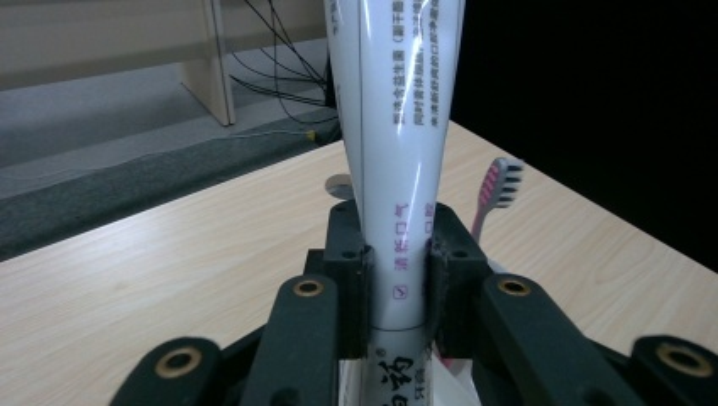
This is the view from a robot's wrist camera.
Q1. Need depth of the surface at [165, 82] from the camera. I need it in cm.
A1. 188.5 cm.

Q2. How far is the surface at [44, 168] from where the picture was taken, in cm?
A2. 132.0 cm.

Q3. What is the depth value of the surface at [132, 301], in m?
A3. 0.310 m.

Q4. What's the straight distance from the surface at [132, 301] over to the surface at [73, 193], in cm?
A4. 123.6 cm.

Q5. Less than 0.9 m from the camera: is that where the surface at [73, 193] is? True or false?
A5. False.

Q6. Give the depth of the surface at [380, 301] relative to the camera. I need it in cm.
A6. 8.6 cm.

